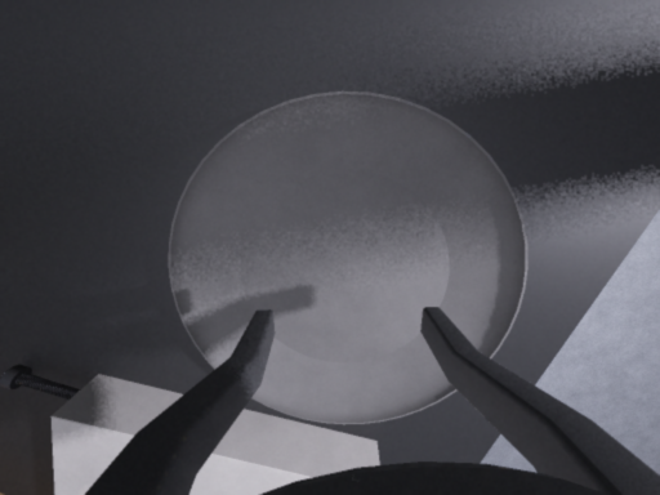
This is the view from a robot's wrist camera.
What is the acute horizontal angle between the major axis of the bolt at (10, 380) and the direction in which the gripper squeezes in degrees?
20
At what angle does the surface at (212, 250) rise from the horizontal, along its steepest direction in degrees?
21
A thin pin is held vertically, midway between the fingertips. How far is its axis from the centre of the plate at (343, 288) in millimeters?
2
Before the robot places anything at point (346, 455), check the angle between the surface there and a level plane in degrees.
90
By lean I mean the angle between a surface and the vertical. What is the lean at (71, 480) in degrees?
90
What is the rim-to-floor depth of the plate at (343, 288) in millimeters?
17
